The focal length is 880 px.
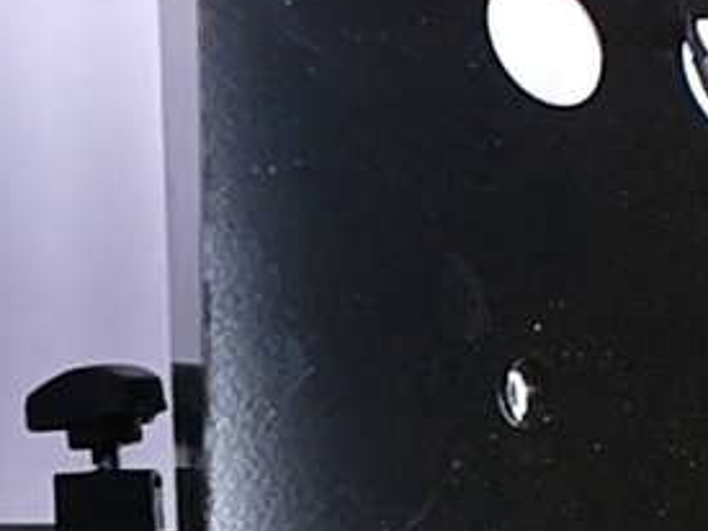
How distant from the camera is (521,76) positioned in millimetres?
122

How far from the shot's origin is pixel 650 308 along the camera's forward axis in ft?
0.408

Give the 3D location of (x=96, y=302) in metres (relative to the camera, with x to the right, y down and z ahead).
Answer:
(-0.173, 0.025, 0.571)

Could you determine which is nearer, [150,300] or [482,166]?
[482,166]

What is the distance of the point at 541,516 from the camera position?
11.0 cm

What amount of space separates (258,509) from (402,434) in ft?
0.066

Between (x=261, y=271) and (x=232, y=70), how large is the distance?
2.5cm

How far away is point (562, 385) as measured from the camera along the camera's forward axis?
0.115m

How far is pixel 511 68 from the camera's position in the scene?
0.122 m

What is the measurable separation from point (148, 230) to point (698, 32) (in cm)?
47.5

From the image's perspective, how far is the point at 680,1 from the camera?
0.141 m

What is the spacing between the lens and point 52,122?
57.0 cm

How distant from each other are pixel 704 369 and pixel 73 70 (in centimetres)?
52.9

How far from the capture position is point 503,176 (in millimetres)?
117

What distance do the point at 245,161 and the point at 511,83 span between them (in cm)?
4.2

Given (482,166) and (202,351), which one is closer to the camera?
(202,351)

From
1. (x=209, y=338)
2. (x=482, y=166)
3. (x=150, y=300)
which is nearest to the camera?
(x=209, y=338)

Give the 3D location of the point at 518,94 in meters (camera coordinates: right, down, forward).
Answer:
(0.024, -0.024, 0.122)

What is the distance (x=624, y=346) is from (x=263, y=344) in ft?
0.177

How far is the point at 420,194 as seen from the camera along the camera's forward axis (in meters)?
0.111

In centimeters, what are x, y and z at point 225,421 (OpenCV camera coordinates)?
(-1.4, 1.7, 9.4)

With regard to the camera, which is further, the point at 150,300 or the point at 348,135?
the point at 150,300

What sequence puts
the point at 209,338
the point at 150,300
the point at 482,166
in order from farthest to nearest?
1. the point at 150,300
2. the point at 482,166
3. the point at 209,338
